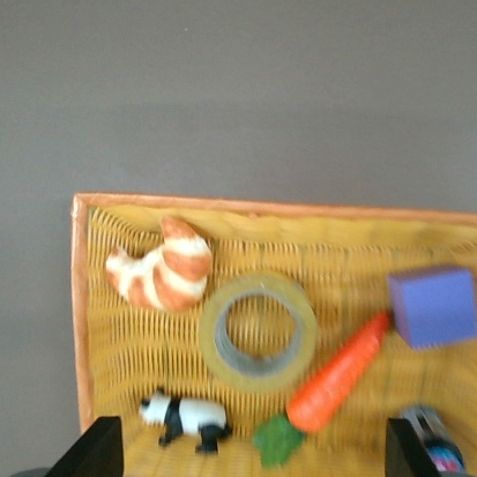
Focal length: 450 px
Question: If a laser pointer held at the tape put its dot on the croissant, in which direction across the image was it shining, right or left?
Answer: left

Question: If a vertical line is drawn on the image halfway between the croissant and the tape, is the croissant to its left or right?
Answer: left

